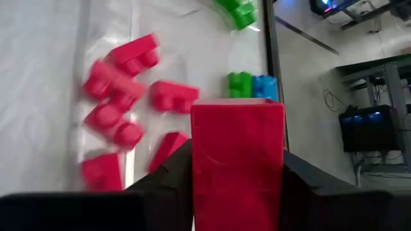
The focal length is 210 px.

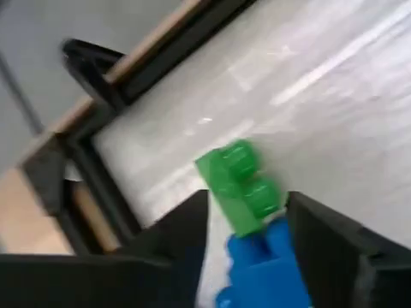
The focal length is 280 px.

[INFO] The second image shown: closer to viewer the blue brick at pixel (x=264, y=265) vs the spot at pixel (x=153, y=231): the spot at pixel (x=153, y=231)
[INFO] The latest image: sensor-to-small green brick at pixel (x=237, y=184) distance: 19 centimeters
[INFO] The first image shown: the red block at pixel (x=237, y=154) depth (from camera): 7 centimeters
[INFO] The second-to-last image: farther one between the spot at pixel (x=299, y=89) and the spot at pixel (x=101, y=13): the spot at pixel (x=299, y=89)
